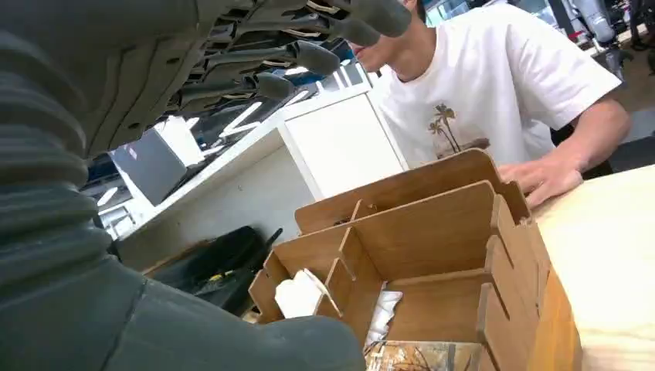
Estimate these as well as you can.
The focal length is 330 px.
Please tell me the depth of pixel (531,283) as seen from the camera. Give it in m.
0.166 metres
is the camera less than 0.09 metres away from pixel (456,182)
Nope
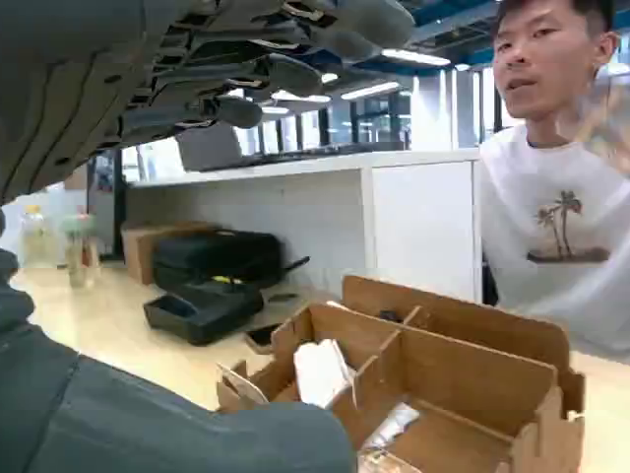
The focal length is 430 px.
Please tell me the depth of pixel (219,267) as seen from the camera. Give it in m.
0.765 metres
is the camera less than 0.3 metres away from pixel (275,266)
Nope
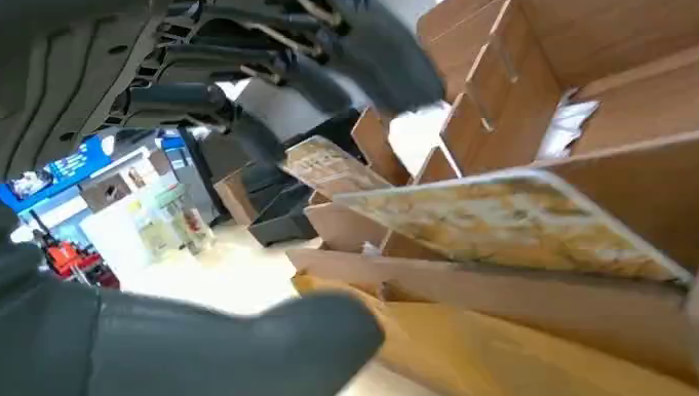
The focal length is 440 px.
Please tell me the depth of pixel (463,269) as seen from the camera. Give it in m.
0.112 metres
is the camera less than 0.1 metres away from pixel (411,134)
Nope
